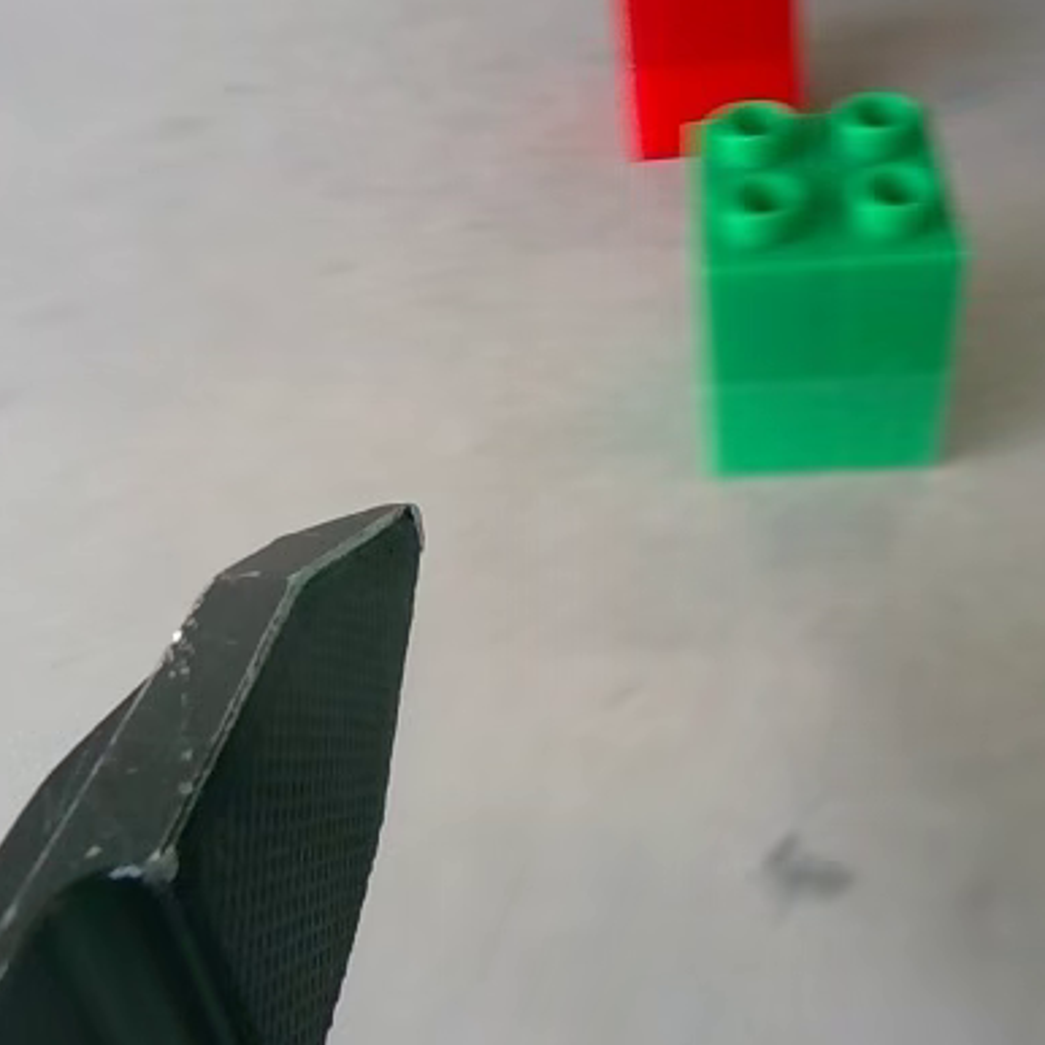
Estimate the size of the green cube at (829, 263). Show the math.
Actual size ≈ 4.7 cm
Opposite edges: (824, 114), (838, 465)
Size in pixels = √((838 − 824)² + (465 − 114)²) = 351 px
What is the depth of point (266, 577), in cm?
7.6
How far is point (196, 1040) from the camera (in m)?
0.06
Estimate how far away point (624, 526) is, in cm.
14.0
